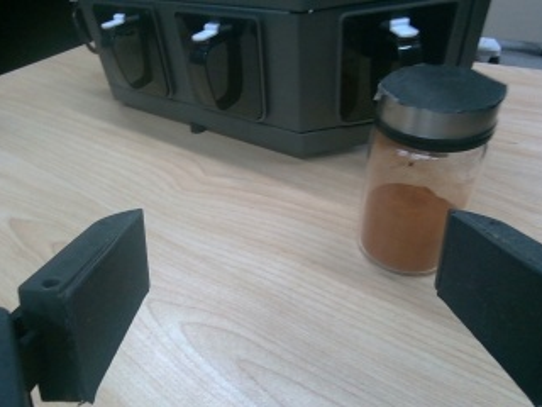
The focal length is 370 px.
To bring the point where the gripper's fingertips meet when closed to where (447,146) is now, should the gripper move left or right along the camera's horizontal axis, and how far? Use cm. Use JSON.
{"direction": "right", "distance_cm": 8.2}

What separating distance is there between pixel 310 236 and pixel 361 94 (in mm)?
131

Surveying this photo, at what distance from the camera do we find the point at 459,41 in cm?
29.4

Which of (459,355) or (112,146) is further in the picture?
(112,146)

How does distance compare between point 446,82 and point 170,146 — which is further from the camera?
point 170,146

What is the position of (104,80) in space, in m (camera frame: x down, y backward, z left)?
(-0.190, -0.561, 0.258)

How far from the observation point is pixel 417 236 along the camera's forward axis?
22.0 cm

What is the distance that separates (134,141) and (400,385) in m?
0.341

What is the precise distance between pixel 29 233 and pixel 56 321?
0.280 m

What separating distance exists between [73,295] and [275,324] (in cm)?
16.9

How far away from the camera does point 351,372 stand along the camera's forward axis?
0.195 meters

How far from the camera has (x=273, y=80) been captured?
12.14 inches

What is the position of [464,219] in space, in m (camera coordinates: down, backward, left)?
(0.004, -0.091, -0.047)

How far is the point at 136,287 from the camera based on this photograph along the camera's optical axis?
0.301 feet

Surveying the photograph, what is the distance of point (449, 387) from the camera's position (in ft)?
0.612

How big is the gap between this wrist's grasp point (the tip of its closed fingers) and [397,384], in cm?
12.9

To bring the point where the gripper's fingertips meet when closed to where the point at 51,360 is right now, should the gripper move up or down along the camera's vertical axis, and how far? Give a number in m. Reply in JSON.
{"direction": "down", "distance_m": 0.022}

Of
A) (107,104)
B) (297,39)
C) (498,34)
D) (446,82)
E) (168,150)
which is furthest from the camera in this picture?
(498,34)

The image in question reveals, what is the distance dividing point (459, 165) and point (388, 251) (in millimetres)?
70

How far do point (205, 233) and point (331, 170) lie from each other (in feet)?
0.426

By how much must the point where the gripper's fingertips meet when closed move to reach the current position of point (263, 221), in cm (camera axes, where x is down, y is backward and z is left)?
(0.7, -17.8, 1.2)

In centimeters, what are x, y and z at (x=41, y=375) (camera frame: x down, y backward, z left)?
(3.1, -6.5, 4.2)

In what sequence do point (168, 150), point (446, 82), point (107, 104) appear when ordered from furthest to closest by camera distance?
point (107, 104)
point (168, 150)
point (446, 82)

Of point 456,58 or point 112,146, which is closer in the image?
point 456,58

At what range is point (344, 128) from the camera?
0.333 meters

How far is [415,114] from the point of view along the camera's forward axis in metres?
0.180

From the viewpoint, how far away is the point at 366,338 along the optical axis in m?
0.210
